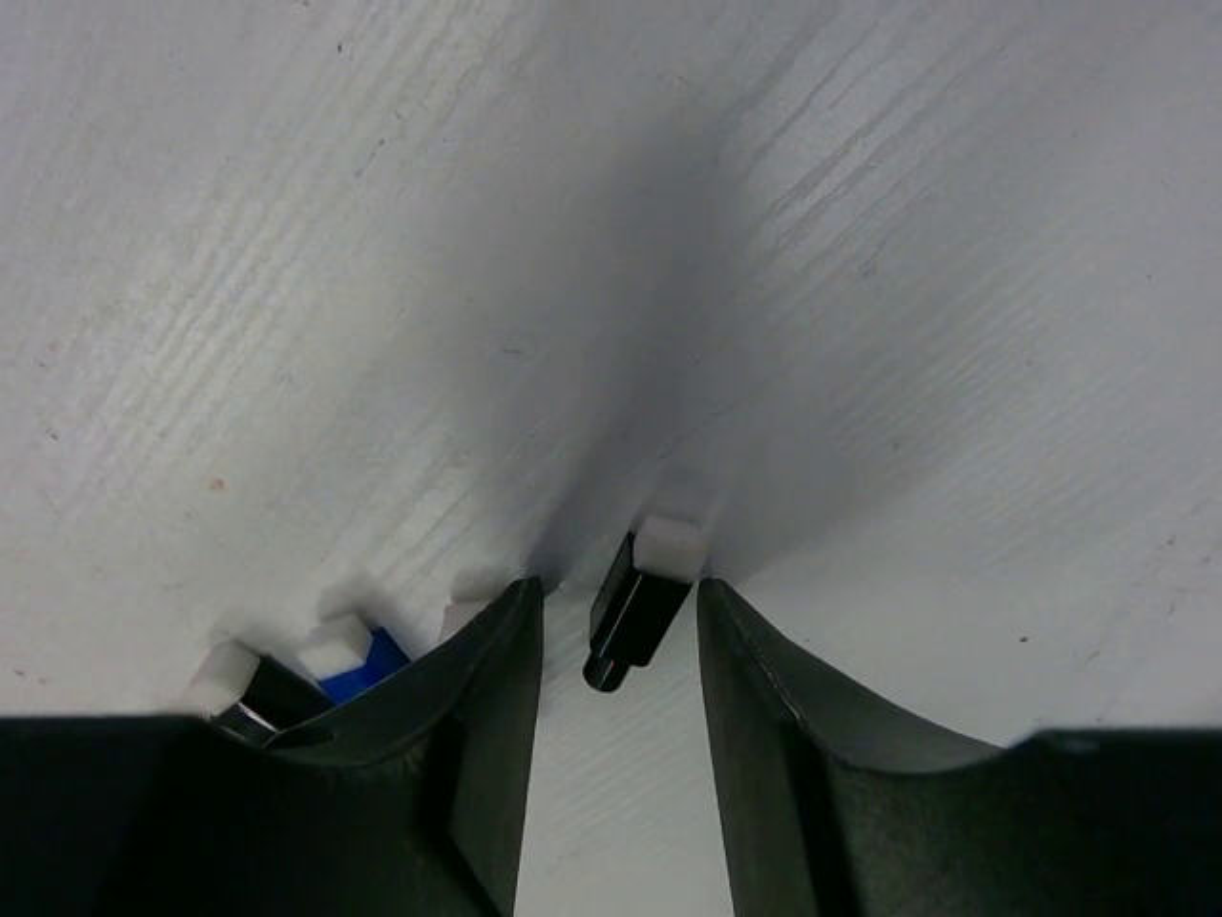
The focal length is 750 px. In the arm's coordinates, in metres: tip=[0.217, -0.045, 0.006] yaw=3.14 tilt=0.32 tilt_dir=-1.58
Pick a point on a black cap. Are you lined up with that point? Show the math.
Black cap: pixel (632, 606)
Going straight down, the gripper lands at: (619, 560)
Offset right in the picture ≈ 0.003 m
Offset up in the picture ≈ -0.003 m
Picture right, in the arm's axes = (cos(yaw), sin(yaw)) = (cos(3.14), sin(3.14)) = (-1.000, 0.002)
Picture up, in the arm's axes = (-sin(yaw), cos(yaw)) = (-0.002, -1.000)
Move = offset right * picture right + offset up * picture up = 0.003 * (-1.000, 0.002) + (-0.003) * (-0.002, -1.000) = (-0.003, 0.003) m
Target = tip + move = (0.217, -0.045) + (-0.003, 0.003) = (0.214, -0.042) m
Distance to move = sqrt((-0.003)^2 + 0.003^2) = 0.004 m
Lined up (within 0.02 m)? 0.004 < 0.02, so yes
